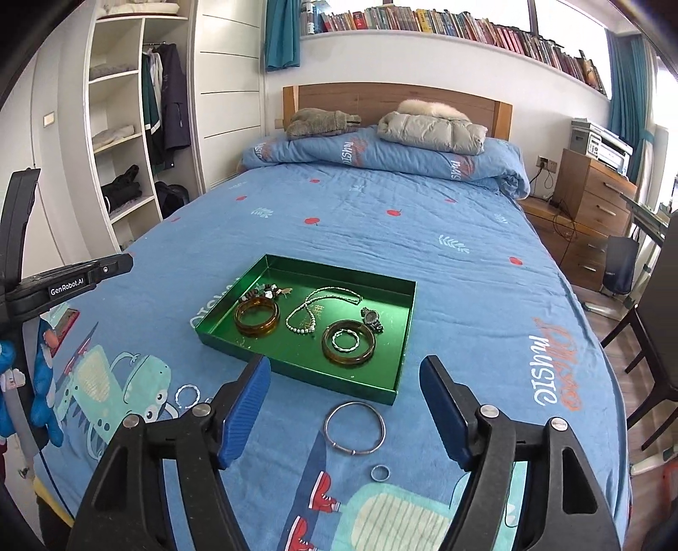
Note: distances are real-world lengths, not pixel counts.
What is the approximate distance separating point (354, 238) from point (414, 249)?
14.6 cm

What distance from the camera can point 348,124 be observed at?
3.956 ft

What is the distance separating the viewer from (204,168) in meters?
1.312

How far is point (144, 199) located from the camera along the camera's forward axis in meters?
1.036

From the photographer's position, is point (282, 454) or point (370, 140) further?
point (370, 140)

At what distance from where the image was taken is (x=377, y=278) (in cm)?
45.5

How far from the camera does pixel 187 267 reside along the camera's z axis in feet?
1.745

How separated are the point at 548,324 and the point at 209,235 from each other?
854 mm

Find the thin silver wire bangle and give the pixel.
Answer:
[355,428]

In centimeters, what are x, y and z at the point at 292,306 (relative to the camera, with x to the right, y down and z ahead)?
(-8.8, 2.8, 43.2)

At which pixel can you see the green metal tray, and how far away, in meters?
[297,373], 0.312 meters

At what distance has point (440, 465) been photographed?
0.232 meters

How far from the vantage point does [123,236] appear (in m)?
1.249

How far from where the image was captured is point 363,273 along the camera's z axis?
458 mm

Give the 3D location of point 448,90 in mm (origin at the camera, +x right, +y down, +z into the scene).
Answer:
(642, -1235, 1179)

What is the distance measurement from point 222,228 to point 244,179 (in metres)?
0.589

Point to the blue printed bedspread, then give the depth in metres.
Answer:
(382, 212), 0.769 metres

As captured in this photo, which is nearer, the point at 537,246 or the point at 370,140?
the point at 537,246

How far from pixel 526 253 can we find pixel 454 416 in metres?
0.757

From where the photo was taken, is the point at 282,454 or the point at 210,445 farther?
the point at 282,454
